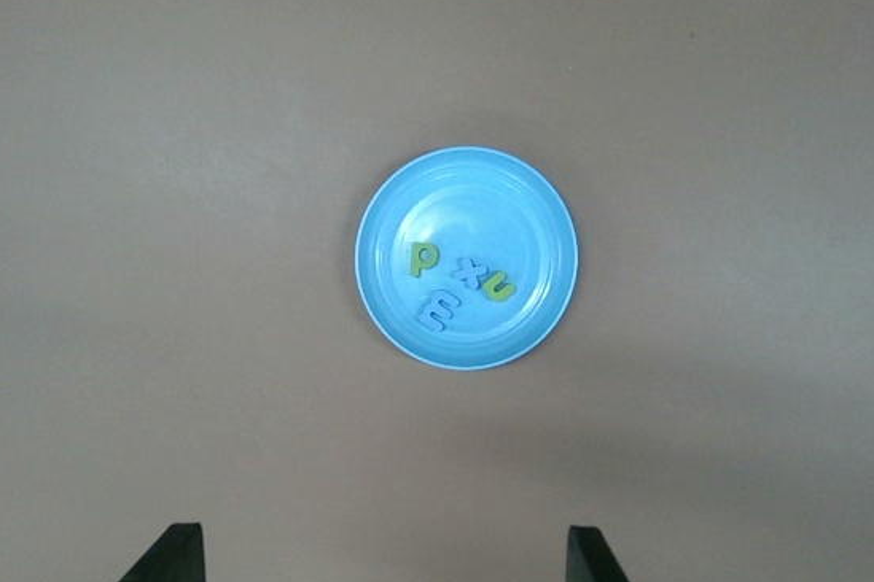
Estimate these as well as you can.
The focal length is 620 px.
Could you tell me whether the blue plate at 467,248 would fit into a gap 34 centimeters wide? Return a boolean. True
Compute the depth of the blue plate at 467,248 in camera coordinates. 56.9 centimeters
